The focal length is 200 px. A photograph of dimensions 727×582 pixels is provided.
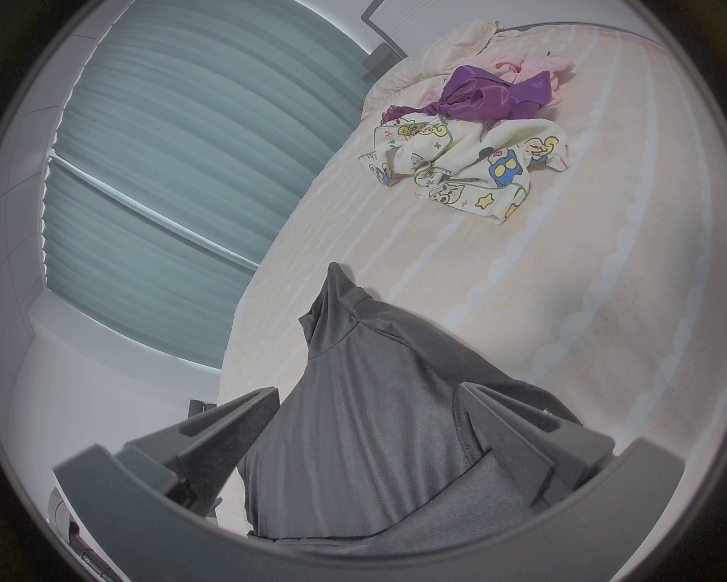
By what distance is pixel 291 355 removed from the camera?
363mm

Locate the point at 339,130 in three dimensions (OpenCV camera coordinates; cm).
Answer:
(-17.0, -116.8, 117.3)

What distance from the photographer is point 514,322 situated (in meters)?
0.126

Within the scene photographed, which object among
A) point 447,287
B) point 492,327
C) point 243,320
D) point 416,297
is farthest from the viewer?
point 243,320

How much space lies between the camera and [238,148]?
100.7cm

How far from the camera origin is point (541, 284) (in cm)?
11.9

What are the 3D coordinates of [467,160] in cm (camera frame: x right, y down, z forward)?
(11.7, -14.7, 17.9)

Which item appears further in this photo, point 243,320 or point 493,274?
point 243,320

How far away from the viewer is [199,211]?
3.723 feet

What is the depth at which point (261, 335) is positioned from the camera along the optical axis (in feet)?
1.858

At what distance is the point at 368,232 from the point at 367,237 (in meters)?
0.012

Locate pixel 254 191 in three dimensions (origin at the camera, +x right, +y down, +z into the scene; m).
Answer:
(-0.787, -0.725, 1.217)

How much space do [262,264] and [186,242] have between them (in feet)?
2.789

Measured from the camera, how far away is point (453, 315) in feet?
0.547

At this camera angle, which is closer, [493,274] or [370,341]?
[493,274]

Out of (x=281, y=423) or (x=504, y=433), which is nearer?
(x=504, y=433)

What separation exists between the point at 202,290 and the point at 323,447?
1937 mm

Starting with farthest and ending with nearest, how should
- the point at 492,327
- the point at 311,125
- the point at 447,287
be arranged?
the point at 311,125
the point at 447,287
the point at 492,327

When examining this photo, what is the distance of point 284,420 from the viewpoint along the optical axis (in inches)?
11.17

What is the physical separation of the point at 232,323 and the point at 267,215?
121.2cm

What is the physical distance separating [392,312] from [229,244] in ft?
5.415

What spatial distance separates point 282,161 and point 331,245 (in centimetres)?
120.9

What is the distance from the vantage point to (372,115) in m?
0.769
